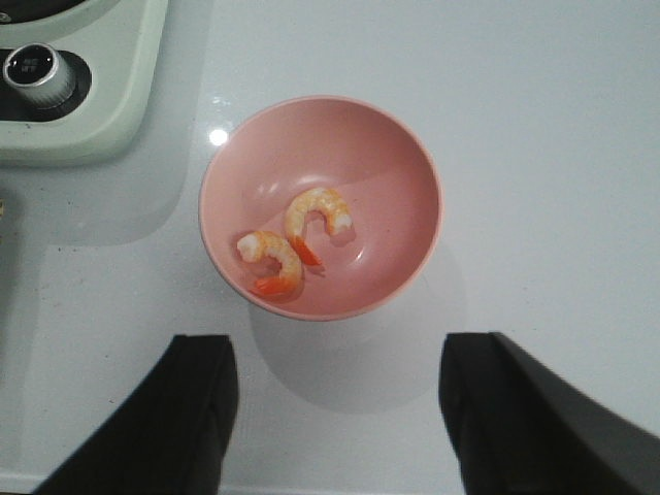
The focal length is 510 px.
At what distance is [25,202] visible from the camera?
35.3 centimetres

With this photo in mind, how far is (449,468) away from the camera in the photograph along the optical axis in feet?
0.956

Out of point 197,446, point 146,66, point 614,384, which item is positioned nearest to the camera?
point 197,446

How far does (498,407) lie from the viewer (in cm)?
8.8

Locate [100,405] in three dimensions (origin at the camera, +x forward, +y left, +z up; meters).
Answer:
(0.306, 0.136, -0.102)

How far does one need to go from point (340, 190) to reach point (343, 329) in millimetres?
91

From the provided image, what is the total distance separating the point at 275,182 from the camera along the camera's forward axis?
333 mm

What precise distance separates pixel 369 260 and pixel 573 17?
0.262 m

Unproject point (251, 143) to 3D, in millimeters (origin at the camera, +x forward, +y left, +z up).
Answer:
(308, 46, 56)

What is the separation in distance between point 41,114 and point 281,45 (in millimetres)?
179

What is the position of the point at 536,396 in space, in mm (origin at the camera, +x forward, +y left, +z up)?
(84, -34, -26)

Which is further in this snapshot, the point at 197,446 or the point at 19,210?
the point at 19,210

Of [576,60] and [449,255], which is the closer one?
[449,255]

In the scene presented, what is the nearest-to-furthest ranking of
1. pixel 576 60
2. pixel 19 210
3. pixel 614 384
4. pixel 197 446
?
pixel 197 446 → pixel 614 384 → pixel 19 210 → pixel 576 60

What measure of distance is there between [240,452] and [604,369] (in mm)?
222

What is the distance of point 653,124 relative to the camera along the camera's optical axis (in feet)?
1.198

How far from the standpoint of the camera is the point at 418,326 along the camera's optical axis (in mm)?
320

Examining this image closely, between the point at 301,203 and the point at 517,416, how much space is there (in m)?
0.258

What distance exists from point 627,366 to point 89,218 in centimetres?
35.7

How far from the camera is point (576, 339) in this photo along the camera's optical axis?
0.315m

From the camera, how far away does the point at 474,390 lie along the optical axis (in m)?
0.092

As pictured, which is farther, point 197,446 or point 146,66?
point 146,66

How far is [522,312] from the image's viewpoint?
321 mm
